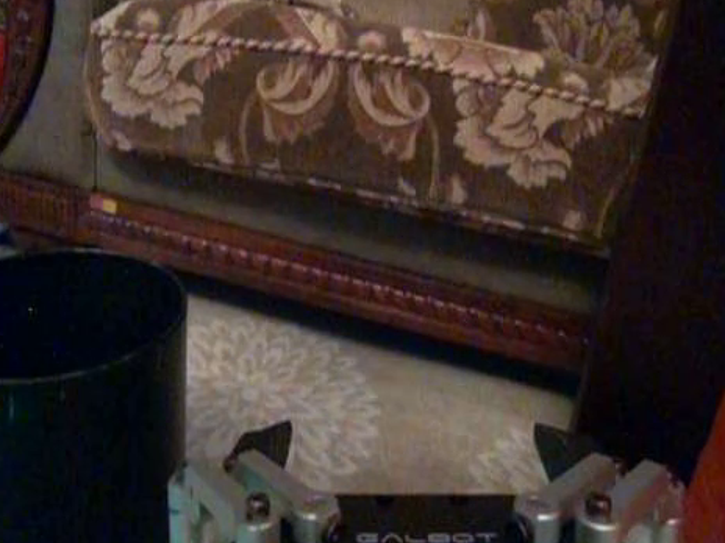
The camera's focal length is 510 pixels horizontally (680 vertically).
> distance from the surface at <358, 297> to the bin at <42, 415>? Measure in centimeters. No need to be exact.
about 62 centimeters
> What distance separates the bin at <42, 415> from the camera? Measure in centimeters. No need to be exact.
about 39 centimeters
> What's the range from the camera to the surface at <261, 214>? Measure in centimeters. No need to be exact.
about 97 centimeters
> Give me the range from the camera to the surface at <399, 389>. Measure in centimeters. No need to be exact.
about 96 centimeters
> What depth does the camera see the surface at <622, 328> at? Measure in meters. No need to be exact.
about 0.51 meters
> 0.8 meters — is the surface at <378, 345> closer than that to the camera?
no
